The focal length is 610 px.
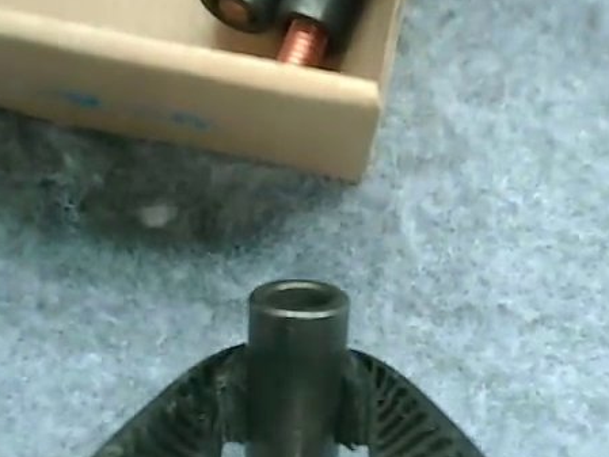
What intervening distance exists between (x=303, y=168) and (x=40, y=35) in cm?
6.5

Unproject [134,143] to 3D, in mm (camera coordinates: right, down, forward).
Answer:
(-42, -21, 155)

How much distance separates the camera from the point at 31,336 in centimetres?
14.9

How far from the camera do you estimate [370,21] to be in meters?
0.151

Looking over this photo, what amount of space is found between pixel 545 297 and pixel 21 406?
0.417ft

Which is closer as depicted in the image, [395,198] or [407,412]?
[407,412]

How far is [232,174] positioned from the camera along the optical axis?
15.2 cm

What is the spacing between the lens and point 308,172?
15.1 centimetres

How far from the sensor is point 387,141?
0.499 feet

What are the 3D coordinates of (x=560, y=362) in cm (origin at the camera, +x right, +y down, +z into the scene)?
(6.1, 3.2, 14.2)

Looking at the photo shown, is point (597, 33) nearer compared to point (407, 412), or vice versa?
point (407, 412)

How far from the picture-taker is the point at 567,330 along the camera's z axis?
143 mm

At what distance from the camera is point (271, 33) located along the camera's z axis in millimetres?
155

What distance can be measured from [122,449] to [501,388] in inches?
3.50

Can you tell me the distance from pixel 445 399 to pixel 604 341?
40 millimetres

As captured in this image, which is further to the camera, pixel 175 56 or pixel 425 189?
pixel 425 189

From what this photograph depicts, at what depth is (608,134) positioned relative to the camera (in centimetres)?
14.9

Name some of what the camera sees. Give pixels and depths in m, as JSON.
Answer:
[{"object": "black sleeve", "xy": [295, 389], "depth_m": 0.106}]
